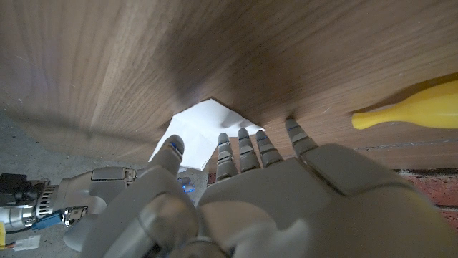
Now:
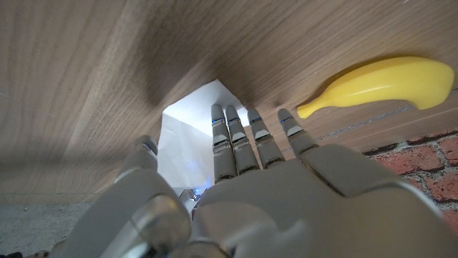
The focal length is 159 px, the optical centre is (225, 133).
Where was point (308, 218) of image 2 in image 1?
on the gripper
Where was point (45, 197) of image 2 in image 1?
[82, 151]
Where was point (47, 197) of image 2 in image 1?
[83, 151]
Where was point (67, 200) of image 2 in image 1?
[100, 156]
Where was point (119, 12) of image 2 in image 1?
out of view
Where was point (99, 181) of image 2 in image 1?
[125, 147]
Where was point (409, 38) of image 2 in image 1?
out of view
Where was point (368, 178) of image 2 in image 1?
on the gripper
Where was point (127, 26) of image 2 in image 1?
out of view
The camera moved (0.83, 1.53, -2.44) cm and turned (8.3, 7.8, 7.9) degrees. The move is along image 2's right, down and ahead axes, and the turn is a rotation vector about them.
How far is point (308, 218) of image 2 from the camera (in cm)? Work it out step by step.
Same point in image 1: it moves with the camera, so can't triangulate
Estimated depth ~ 5.4 cm
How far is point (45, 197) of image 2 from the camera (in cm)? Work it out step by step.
Same point in image 1: (82, 151)
Lens distortion: small, but non-square pixels can throw off triangulation
Estimated depth ~ 35.4 cm
